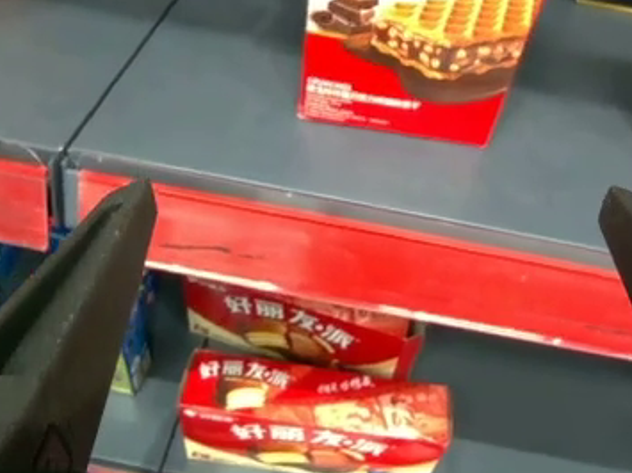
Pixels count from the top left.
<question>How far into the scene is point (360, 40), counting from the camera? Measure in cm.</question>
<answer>About 25 centimeters.</answer>
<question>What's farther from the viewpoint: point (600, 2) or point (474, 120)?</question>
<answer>Point (600, 2).</answer>
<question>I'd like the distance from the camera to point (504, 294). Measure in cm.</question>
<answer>About 25 centimeters.</answer>
